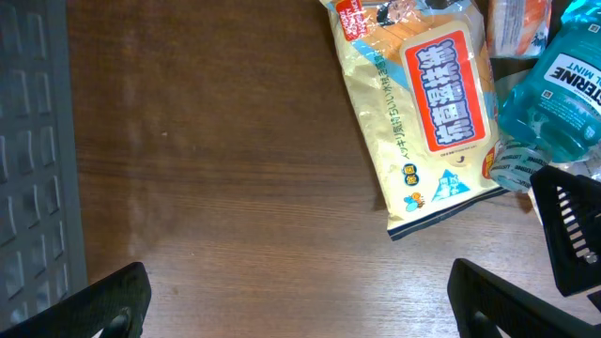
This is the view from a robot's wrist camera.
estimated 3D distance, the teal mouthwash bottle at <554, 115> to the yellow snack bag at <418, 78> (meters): 0.104
